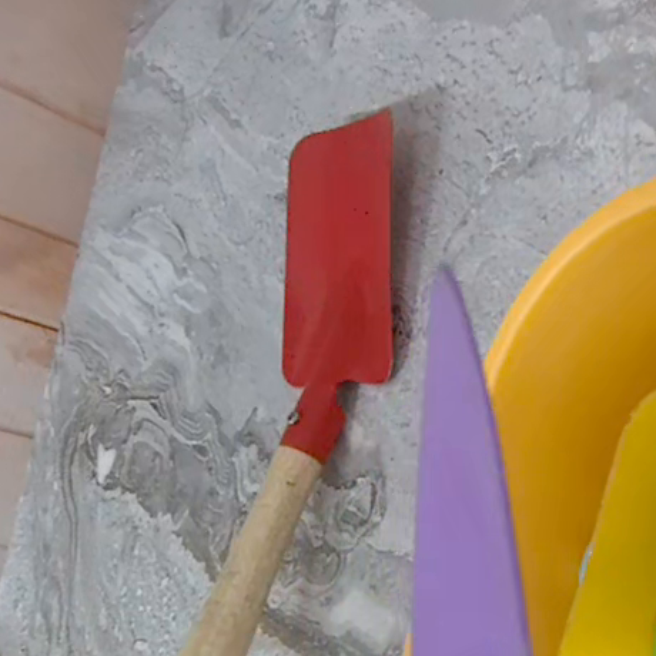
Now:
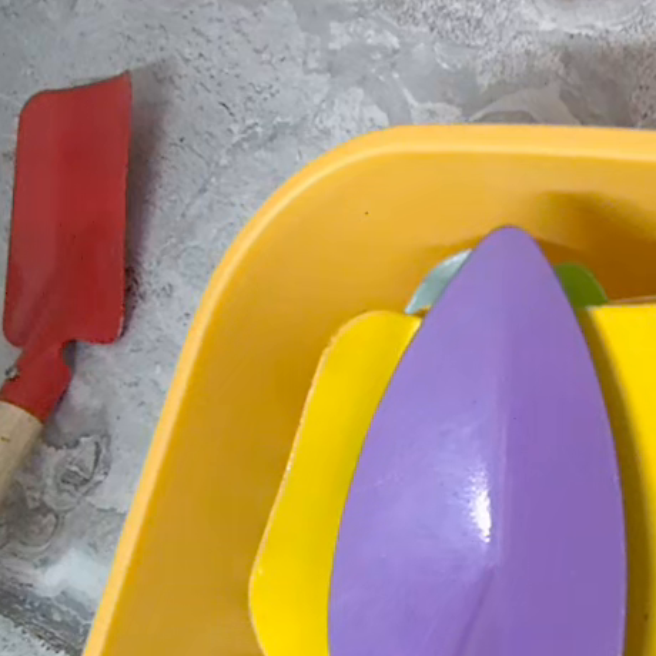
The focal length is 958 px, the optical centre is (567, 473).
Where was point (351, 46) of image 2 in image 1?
[612, 57]
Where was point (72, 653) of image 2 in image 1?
out of view
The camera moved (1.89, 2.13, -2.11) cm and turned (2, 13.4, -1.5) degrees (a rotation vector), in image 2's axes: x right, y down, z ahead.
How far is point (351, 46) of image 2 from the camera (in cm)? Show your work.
In image 1: (612, 57)
Lens distortion: small, but non-square pixels can throw off triangulation
Depth ≈ 31.2 cm
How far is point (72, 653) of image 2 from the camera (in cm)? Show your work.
In image 1: out of view, so can't triangulate
Depth ≈ 31.2 cm
